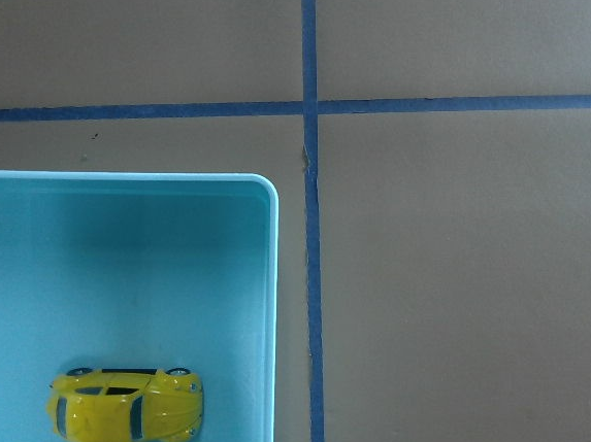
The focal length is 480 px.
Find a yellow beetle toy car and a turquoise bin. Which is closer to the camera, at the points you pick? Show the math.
Yellow beetle toy car: at (126, 405), depth: about 31.5 cm
Turquoise bin: at (273, 313), depth: about 35.5 cm
Compare the depths: 31.5 < 35.5
Answer: yellow beetle toy car
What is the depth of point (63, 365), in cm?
35.2
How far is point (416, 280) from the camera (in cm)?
35.6
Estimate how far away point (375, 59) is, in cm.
35.7
